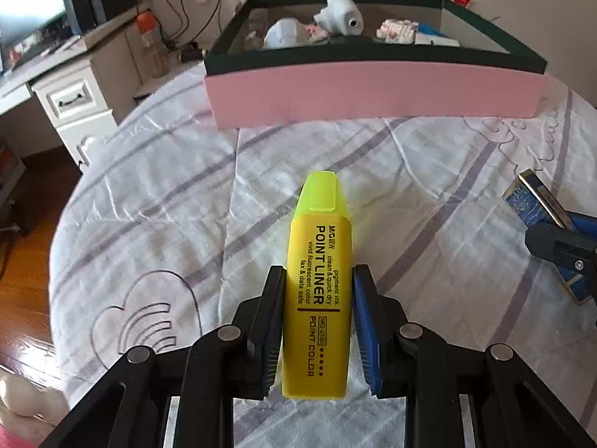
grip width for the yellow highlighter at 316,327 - 2.4 cm
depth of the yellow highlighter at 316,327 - 9.8 cm
